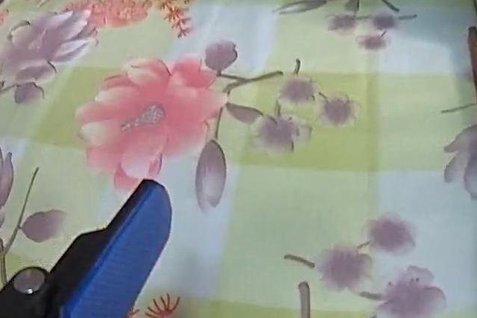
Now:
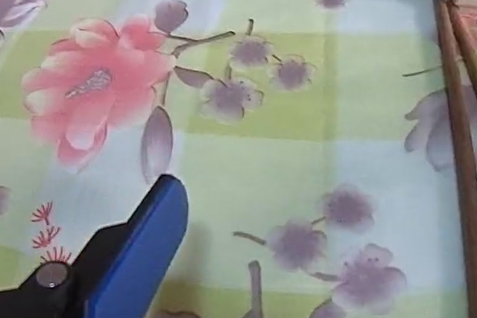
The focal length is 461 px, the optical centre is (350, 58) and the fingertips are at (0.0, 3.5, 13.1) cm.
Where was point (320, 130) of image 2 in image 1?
[365, 162]
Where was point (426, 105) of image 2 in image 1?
[464, 138]
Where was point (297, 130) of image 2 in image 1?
[343, 162]
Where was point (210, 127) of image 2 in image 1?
[262, 159]
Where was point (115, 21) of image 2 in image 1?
[167, 60]
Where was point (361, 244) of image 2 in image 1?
[403, 266]
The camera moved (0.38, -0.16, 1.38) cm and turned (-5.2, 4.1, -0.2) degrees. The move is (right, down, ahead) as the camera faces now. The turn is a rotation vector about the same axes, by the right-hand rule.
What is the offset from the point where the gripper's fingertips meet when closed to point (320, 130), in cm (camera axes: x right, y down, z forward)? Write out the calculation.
In image 1: (365, 162)
Lens distortion: small
Without the rotation = (365, 162) rotated by (5.2, -4.1, 0.2) degrees = (332, 119)
Disparity in x = 332 - 320 = 12 px
Pixels from centre = 332 - 350 = -18 px
Depth = (focal length * move right - pixels from centre * move ahead) / disparity = (461 * 0.38 - (-18) * 1.38) / 12 = (175.18 - (-24.84)) / 12 = 200.02 / 12 = 16.7 cm
Right of the camera = (x - centre x) * depth / focal length = (320 - 350) * 16.7 / 461 = -1.1 cm
Down from the camera = (y - centre y) * depth / focal length = (130 - 58) * 16.7 / 461 = 2.6 cm
Offset = (right, down, depth) - fingertips = (-1.1, 2.6, 16.7) - (0.0, 3.5, 13.1) = (-1.1, -0.9, 3.6) cm
Is that point where the fingertips would close? no
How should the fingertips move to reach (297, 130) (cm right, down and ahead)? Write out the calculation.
In image 1: (343, 162)
Lens distortion: small
Without the rotation = (343, 162) rotated by (5.2, -4.1, 0.2) degrees = (310, 119)
Disparity in x = 310 - 297 = 13 px
Pixels from centre = 310 - 350 = -40 px
Depth = (focal length * move right - pixels from centre * move ahead) / disparity = (461 * 0.38 - (-40) * 1.38) / 13 = (175.18 - (-55.2)) / 13 = 230.38 / 13 = 17.7 cm
Right of the camera = (x - centre x) * depth / focal length = (297 - 350) * 17.7 / 461 = -2.0 cm
Down from the camera = (y - centre y) * depth / focal length = (130 - 58) * 17.7 / 461 = 2.8 cm
Offset = (right, down, depth) - fingertips = (-2.0, 2.8, 17.7) - (0.0, 3.5, 13.1) = (-2.0, -0.7, 4.6) cm
Is that point where the fingertips would close? no
